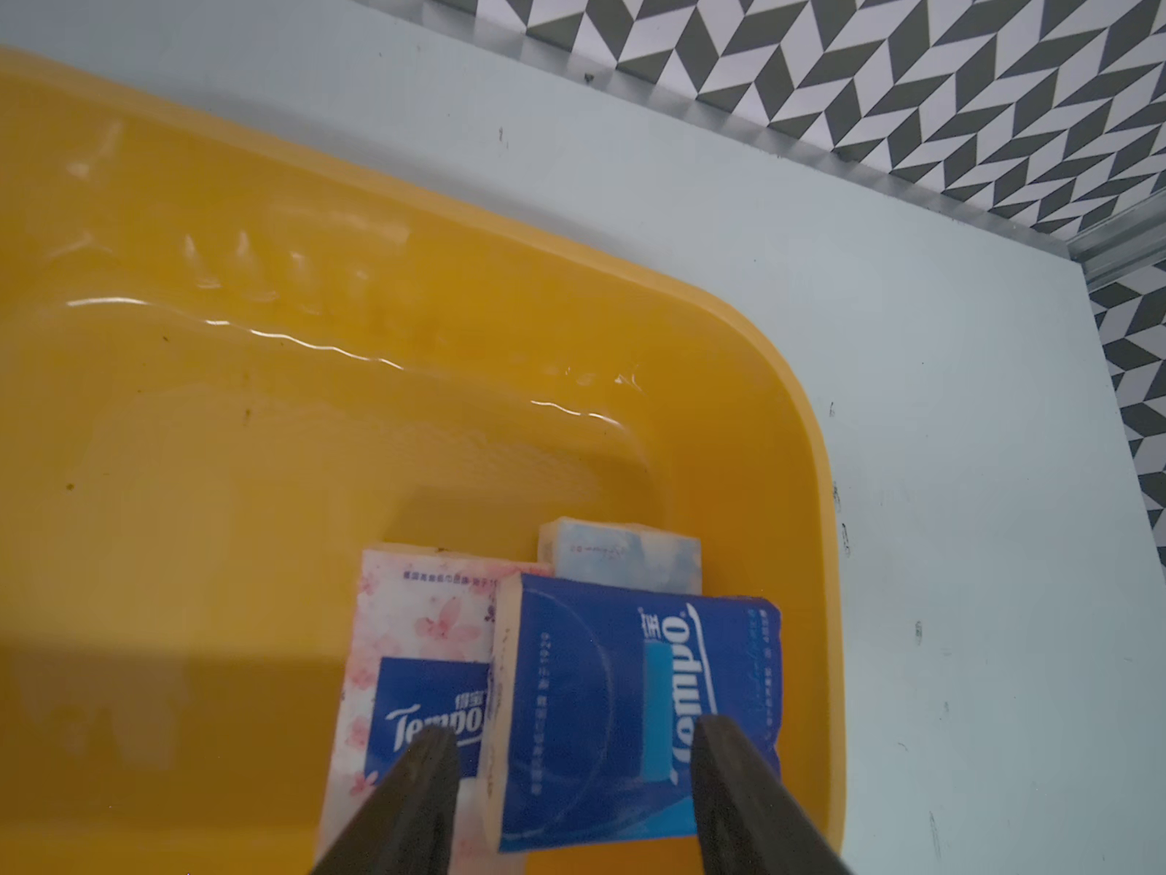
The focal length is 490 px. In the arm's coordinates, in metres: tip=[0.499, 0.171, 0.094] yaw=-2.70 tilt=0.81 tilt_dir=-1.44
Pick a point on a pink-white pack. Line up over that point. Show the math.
Pink-white pack: at (415, 643)
Where the gripper would land: (519, 712)
Gap right in the image ≈ -0.023 m
Gap up in the image ≈ 0.013 m
Image right, in the arm's axes = (cos(yaw), sin(yaw)) = (cos(-2.70), sin(-2.70)) = (-0.904, -0.427)
Image up, in the arm's axes = (-sin(yaw), cos(yaw)) = (0.427, -0.904)
Move = gap right × image right + gap up × image up = -0.023 × (-0.904, -0.427) + 0.013 × (0.427, -0.904) = (0.026, -0.002) m
Goal = tip + move = (0.499, 0.171) + (0.026, -0.002) = (0.525, 0.169) m
Length of the move = √(0.026² + (-0.002)²) = 0.026 m
Lined up before moving (within 0.02 m)? 0.026 ≥ 0.02, so no
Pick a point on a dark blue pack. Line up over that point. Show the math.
Dark blue pack: at (590, 665)
Where the gripper would land: (519, 712)
Gap right in the image ≈ 0.018 m
Gap up in the image ≈ 0.009 m
Image right, in the arm's axes = (cos(yaw), sin(yaw)) = (cos(-2.70), sin(-2.70)) = (-0.904, -0.427)
Image up, in the arm's axes = (-sin(yaw), cos(yaw)) = (0.427, -0.904)
Move = gap right × image right + gap up × image up = 0.018 × (-0.904, -0.427) + 0.009 × (0.427, -0.904) = (-0.012, -0.016) m
Goal = tip + move = (0.499, 0.171) + (-0.012, -0.016) = (0.487, 0.155) m
Length of the move = √((-0.012)² + (-0.016)²) = 0.02000 m
Lined up before moving (within 0.02 m)? 0.02000 ≥ 0.02, so no
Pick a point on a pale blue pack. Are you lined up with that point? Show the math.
Pale blue pack: at (623, 555)
Where the gripper would land: (519, 712)
Gap right in the image ≈ 0.041 m
Gap up in the image ≈ 0.037 m
Image right, in the arm's axes = (cos(yaw), sin(yaw)) = (cos(-2.70), sin(-2.70)) = (-0.904, -0.427)
Image up, in the arm's axes = (-sin(yaw), cos(yaw)) = (0.427, -0.904)
Move = gap right × image right + gap up × image up = 0.041 × (-0.904, -0.427) + 0.037 × (0.427, -0.904) = (-0.021, -0.051) m
Goal = tip + move = (0.499, 0.171) + (-0.021, -0.051) = (0.478, 0.120) m
Length of the move = √((-0.021)² + (-0.051)²) = 0.055 m
Lined up (within 0.02 m)? 0.055 ≥ 0.02, so no
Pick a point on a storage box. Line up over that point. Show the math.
Storage box: at (113, 468)
Where the gripper would land: (519, 712)
Gap right in the image ≈ -0.109 m
Gap up in the image ≈ 0.056 m
Image right, in the arm's axes = (cos(yaw), sin(yaw)) = (cos(-2.70), sin(-2.70)) = (-0.904, -0.427)
Image up, in the arm's axes = (-sin(yaw), cos(yaw)) = (0.427, -0.904)
Move = gap right × image right + gap up × image up = -0.109 × (-0.904, -0.427) + 0.056 × (0.427, -0.904) = (0.122, -0.004) m
Goal = tip + move = (0.499, 0.171) + (0.122, -0.004) = (0.621, 0.167) m
Length of the move = √(0.122² + (-0.004)²) = 0.122 m
Lined up before moving (within 0.02 m)? 0.122 ≥ 0.02, so no
